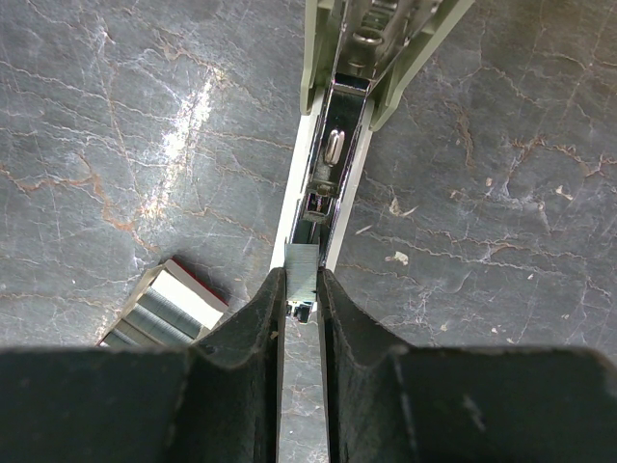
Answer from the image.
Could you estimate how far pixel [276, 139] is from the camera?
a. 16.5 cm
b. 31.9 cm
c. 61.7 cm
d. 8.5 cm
a
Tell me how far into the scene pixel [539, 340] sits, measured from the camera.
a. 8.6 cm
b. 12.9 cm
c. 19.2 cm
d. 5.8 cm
c
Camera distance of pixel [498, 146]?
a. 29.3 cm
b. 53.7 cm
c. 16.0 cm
c
